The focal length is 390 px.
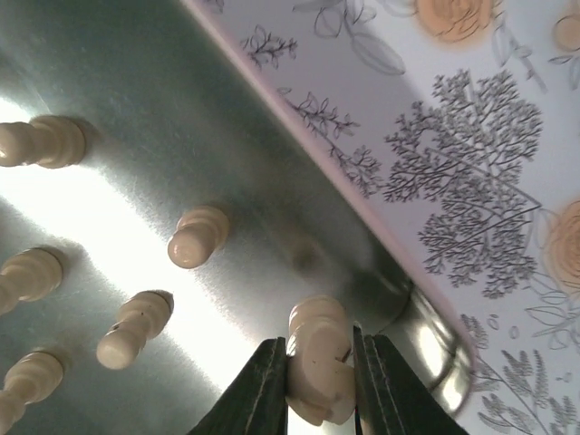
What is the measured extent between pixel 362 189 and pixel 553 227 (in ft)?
0.246

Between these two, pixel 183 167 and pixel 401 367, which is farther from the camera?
pixel 183 167

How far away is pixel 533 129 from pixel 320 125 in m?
0.076

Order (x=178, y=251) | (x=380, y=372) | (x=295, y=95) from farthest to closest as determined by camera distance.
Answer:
1. (x=295, y=95)
2. (x=178, y=251)
3. (x=380, y=372)

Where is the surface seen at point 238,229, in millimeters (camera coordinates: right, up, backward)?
(-17, -4, -134)

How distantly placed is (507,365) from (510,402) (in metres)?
0.018

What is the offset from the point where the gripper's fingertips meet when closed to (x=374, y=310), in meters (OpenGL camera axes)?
(0.022, 0.001, -0.046)

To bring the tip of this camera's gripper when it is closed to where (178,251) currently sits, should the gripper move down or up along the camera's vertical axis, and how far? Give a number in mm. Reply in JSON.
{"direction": "up", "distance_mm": 26}

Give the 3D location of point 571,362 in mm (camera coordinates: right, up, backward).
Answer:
(117, -61, -152)

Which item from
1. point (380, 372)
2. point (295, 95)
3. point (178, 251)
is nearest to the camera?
point (380, 372)

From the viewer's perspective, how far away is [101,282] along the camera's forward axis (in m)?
0.139

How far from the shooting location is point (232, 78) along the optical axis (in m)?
0.124

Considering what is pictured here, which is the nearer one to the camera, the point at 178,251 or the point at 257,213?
the point at 178,251

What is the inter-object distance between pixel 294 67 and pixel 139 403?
0.135m

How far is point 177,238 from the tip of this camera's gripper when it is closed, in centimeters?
5.1

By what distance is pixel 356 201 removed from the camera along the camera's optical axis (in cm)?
13.5

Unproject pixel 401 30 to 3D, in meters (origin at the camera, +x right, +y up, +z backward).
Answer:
(0.036, 0.061, -0.124)

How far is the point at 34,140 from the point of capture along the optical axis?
0.106m

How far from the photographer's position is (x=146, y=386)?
0.149 meters

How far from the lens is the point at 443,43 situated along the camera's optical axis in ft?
0.410

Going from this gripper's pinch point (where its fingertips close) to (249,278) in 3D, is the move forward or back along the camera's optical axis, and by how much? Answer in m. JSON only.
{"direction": "forward", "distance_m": 0.044}

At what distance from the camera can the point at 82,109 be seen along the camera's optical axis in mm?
126

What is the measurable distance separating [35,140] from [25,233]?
0.141 feet

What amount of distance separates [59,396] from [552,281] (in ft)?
0.632

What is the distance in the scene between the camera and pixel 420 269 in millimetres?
143

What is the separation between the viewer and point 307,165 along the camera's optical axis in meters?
0.130
